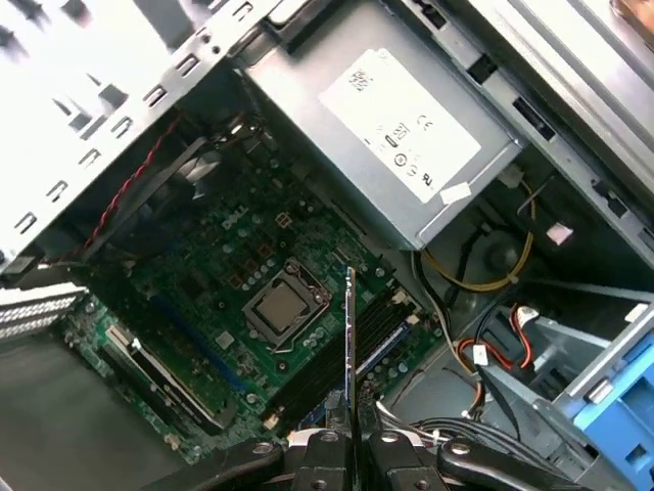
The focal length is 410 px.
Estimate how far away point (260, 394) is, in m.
0.351
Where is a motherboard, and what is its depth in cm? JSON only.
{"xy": [217, 331], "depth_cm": 35.1}
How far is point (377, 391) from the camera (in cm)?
34.2
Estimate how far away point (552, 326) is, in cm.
27.5
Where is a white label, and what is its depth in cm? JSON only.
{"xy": [378, 99], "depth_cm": 21.0}
